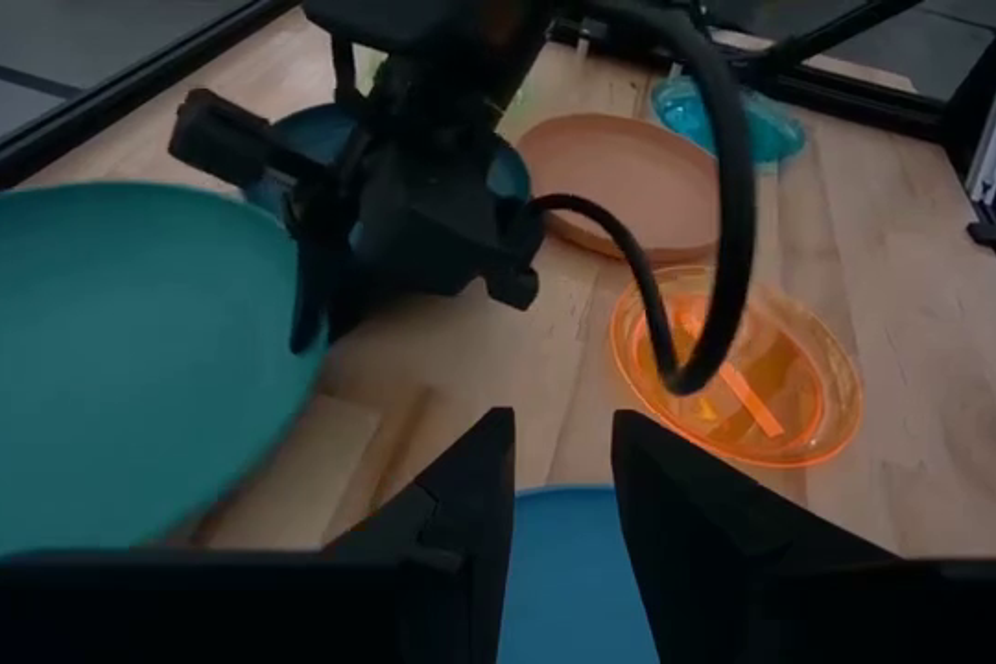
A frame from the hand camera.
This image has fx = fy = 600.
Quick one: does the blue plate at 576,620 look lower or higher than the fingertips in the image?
Lower.
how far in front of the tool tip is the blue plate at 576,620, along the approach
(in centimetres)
9.7 cm.
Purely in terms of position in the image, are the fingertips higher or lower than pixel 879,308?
Lower.
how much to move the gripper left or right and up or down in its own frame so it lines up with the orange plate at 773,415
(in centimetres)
Right: 14.1 cm, down: 10.9 cm.
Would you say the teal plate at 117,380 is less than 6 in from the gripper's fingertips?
Nope.
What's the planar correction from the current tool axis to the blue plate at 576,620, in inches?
Right: 0.6 in, down: 5.5 in.
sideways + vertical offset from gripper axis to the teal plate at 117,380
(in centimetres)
Left: 20.3 cm, down: 6.2 cm.
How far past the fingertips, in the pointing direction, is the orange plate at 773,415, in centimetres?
22.0 cm.
